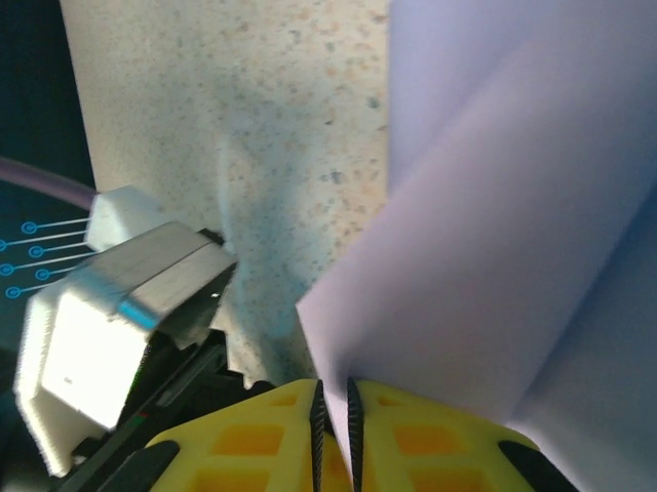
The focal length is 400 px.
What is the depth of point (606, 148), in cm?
6.4
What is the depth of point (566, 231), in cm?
7.1
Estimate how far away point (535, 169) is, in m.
0.072
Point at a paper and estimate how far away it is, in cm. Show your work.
Pixel: (453, 299)
Edges: (417, 162), (583, 295)
Size in pixels = sqrt((583 - 417)^2 + (295 - 162)^2) = 213 px
Real size ≈ 4.4 cm
Distance from the camera = focal length * real size / size in pixels = 400 * 4.4 / 213 = 8.3 cm
